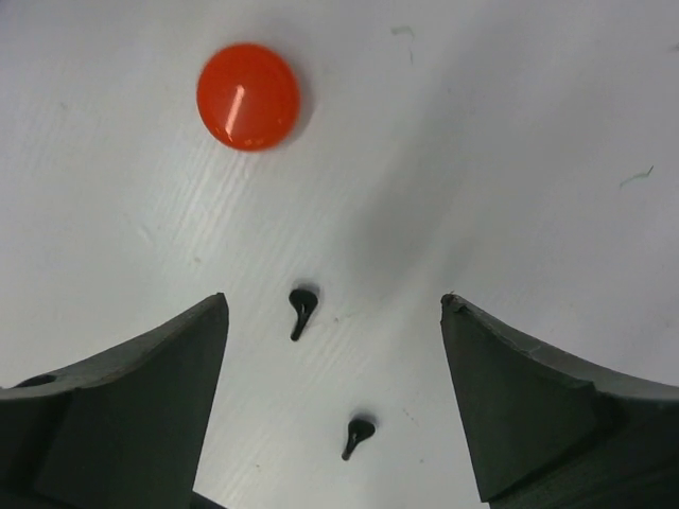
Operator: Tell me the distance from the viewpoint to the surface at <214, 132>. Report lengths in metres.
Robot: 0.195
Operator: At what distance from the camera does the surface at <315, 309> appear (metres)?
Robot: 0.235
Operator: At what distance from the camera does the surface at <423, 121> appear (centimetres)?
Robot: 20.4
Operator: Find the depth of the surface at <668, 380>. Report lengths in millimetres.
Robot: 231
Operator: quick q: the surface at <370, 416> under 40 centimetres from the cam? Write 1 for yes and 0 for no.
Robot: 1
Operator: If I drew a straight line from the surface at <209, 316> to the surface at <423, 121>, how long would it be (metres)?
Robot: 0.140
